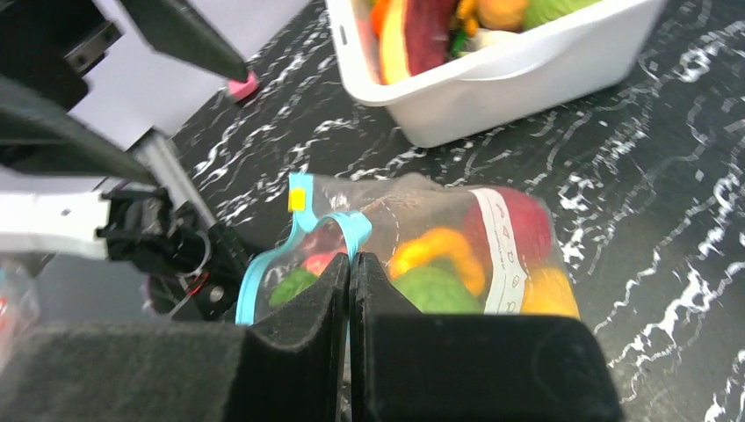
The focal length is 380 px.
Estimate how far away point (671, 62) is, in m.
0.417
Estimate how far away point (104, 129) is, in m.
0.654
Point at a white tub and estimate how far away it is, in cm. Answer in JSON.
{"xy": [570, 57], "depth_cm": 35.3}
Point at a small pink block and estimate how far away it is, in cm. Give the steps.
Location: (239, 94)
Endpoints: (228, 93), (257, 80)
Span in the image = sqrt((257 - 228)**2 + (93 - 80)**2) = 32 px
Real span ~ 5.3 cm
Distance from the camera = focal length * real span / span in the image = 380 * 5.3 / 32 = 62.9 cm
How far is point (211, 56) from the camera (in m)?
0.195
